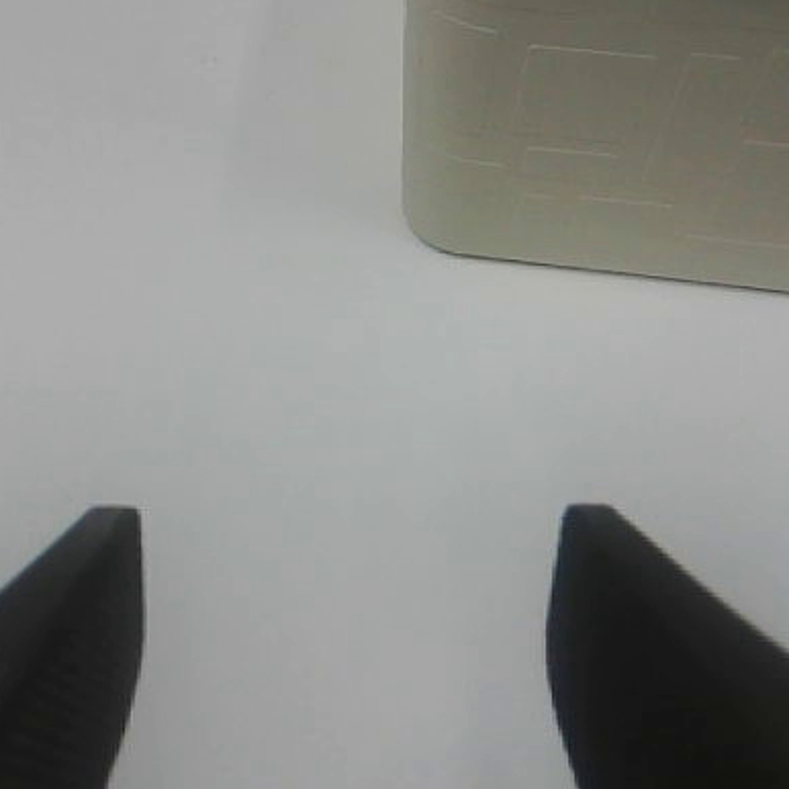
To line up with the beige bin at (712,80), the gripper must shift right.
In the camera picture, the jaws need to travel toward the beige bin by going up.
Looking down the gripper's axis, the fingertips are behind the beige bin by 27.4 centimeters.
